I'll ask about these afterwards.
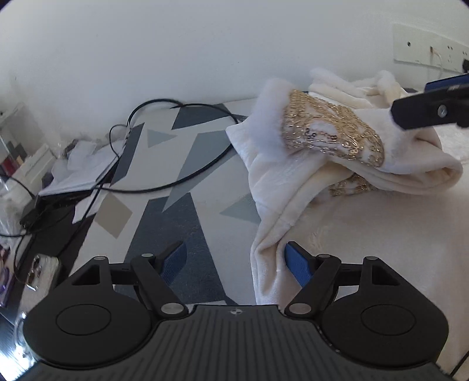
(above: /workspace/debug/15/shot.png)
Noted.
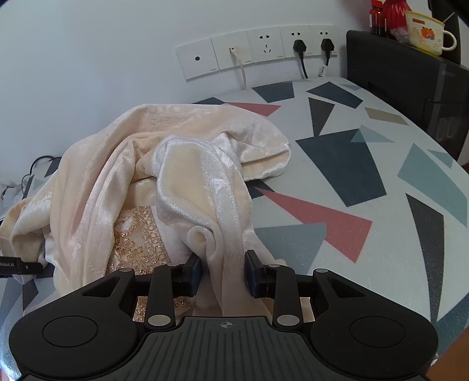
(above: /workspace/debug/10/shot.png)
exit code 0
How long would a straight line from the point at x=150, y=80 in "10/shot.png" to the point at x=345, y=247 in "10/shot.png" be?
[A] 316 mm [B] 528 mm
[B]
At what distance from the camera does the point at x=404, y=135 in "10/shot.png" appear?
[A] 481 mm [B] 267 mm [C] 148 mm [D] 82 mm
[B]
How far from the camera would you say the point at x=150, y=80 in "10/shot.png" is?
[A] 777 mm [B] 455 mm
[B]
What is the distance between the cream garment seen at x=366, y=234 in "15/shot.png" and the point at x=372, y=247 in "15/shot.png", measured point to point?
12 mm
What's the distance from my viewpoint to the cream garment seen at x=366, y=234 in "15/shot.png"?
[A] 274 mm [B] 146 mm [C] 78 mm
[B]
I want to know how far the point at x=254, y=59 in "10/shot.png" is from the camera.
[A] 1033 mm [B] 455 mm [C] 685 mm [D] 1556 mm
[B]
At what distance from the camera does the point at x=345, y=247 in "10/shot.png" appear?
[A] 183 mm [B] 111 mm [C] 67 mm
[A]
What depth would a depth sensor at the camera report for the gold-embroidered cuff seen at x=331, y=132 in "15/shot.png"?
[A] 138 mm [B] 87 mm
[A]
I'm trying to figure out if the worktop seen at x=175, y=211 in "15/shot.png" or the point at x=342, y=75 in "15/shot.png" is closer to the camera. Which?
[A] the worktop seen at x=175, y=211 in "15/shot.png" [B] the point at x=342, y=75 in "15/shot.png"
[A]
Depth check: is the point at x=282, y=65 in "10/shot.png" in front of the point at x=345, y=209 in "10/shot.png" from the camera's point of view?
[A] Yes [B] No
[B]
